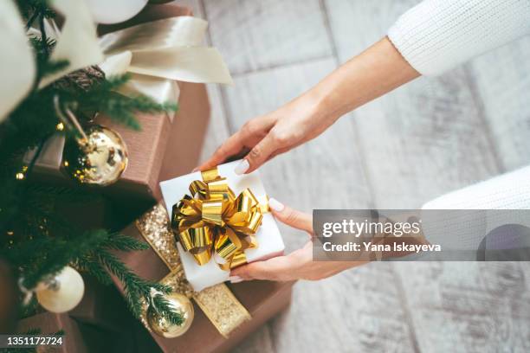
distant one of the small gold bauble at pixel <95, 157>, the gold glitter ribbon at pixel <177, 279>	the gold glitter ribbon
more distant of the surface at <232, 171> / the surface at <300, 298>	the surface at <300, 298>
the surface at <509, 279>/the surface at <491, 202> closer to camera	the surface at <491, 202>
